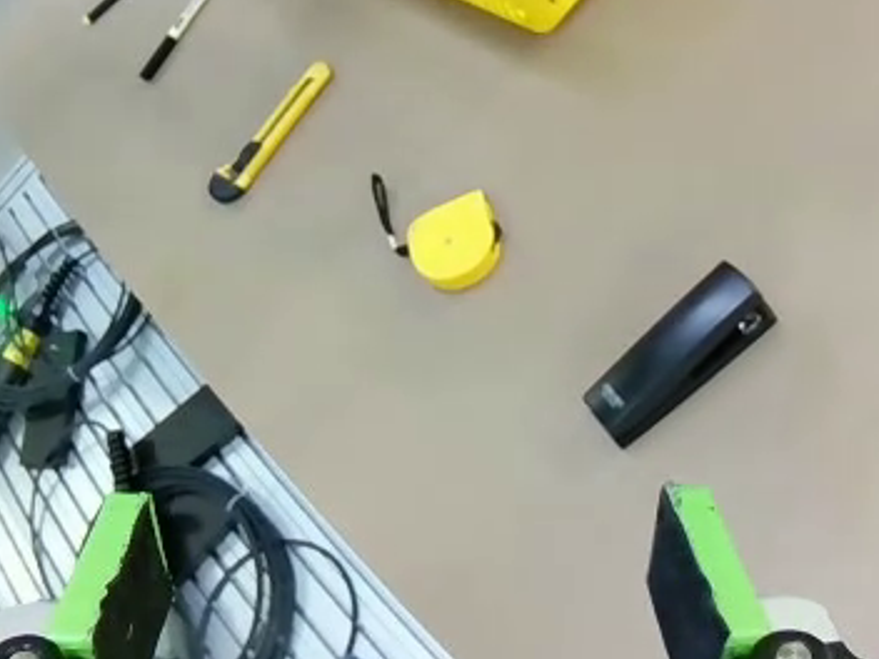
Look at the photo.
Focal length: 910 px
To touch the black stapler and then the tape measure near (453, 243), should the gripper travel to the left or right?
left

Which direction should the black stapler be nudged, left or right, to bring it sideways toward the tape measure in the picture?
left

